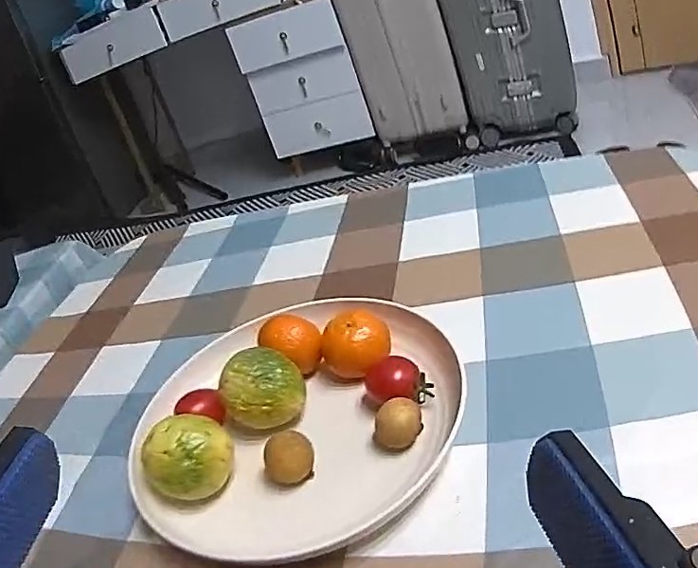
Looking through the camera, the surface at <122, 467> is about 0.350 m away.
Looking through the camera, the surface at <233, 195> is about 2.045 m away.
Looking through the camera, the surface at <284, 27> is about 1.668 m away.
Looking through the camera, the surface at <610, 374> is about 0.304 m away.
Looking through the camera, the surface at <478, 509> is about 0.260 m away.
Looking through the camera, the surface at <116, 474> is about 0.345 m away.
